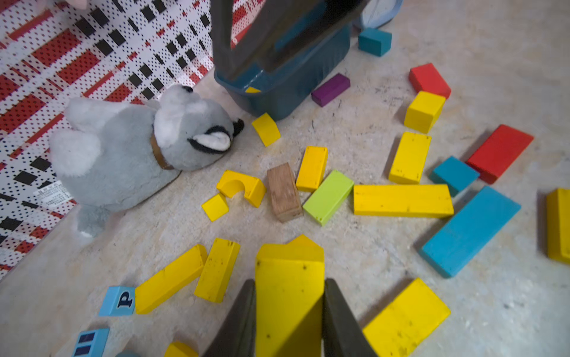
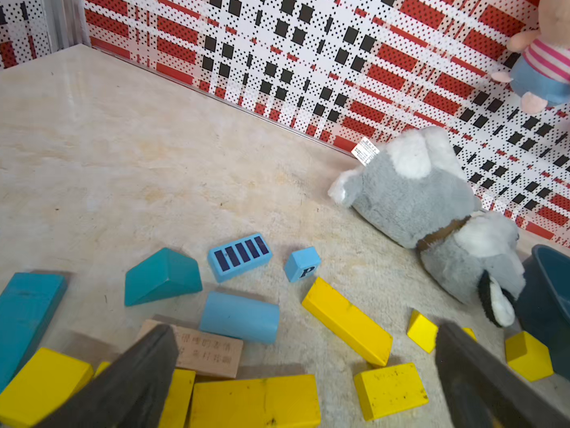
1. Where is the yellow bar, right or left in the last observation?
Left
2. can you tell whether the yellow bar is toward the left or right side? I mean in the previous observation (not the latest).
Right
